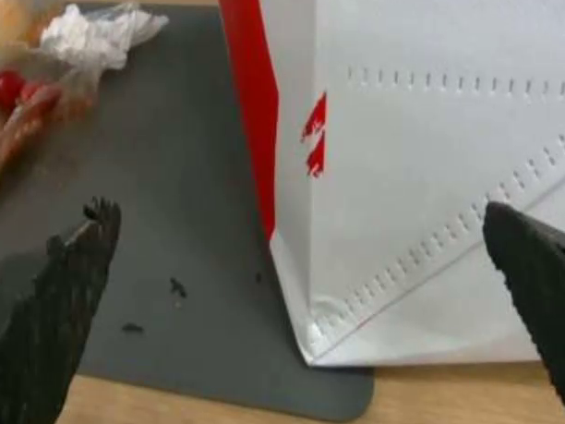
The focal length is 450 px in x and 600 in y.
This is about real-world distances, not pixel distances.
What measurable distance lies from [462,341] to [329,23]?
0.339ft

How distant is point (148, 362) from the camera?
0.664 feet

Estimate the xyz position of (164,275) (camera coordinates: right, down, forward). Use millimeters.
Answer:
(-64, 26, 241)

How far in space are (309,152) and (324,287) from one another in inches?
1.68

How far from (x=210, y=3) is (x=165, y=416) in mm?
443

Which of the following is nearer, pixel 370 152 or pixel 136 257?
pixel 370 152

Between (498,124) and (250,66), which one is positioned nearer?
(498,124)

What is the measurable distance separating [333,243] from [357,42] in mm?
56

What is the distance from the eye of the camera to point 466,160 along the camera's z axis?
0.490 feet

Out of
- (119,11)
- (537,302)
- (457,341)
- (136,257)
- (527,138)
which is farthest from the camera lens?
(119,11)

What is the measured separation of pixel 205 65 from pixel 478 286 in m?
0.317

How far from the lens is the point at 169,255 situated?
0.823 ft

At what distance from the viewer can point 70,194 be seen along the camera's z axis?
28.9cm

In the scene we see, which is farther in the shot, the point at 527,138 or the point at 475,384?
the point at 475,384

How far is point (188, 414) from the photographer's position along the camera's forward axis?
0.182 metres

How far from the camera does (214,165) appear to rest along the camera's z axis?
12.13 inches

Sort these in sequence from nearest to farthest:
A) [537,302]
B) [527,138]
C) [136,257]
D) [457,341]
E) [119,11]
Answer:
[537,302] < [527,138] < [457,341] < [136,257] < [119,11]

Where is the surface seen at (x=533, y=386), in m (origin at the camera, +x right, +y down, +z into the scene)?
(0.103, 0.054, 0.187)

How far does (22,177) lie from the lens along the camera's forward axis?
296 mm

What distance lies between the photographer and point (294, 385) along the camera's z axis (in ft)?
0.615

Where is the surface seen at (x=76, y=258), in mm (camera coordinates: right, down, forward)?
(-48, 8, 102)

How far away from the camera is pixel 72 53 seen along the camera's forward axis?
0.378 m

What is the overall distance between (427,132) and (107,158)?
242mm
